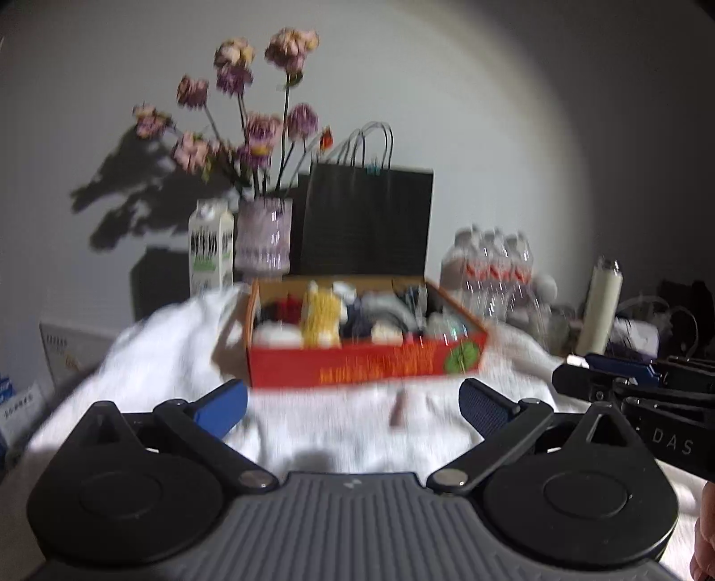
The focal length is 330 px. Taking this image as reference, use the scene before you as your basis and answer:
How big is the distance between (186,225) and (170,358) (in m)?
0.468

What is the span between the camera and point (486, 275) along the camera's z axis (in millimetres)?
728

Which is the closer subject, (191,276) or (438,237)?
(191,276)

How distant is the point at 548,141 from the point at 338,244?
610mm

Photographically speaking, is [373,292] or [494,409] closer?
[494,409]

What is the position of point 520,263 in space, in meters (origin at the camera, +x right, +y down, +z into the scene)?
(0.400, -0.086, 0.732)

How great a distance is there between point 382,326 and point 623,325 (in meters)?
0.580

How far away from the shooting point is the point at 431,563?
0.038 m

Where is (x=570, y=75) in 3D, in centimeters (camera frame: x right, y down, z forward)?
(60.4, -62.4, 62.5)

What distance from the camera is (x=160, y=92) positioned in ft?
2.064

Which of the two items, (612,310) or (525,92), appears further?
(525,92)

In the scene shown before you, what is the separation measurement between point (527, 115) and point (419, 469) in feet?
2.709

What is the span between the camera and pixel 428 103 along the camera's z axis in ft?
2.175

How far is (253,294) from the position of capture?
50.2cm

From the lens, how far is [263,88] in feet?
2.110

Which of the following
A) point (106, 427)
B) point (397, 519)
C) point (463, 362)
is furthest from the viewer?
point (463, 362)

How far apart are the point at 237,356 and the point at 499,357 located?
38.9 centimetres

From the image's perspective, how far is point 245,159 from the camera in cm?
51.7

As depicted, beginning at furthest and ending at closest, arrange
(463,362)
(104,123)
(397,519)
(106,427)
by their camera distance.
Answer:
(104,123)
(463,362)
(106,427)
(397,519)

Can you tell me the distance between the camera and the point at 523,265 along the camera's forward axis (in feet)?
2.398

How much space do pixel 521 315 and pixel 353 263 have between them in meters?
0.355

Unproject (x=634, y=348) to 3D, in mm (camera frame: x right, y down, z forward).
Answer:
(608, 107, 530)

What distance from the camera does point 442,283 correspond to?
786mm
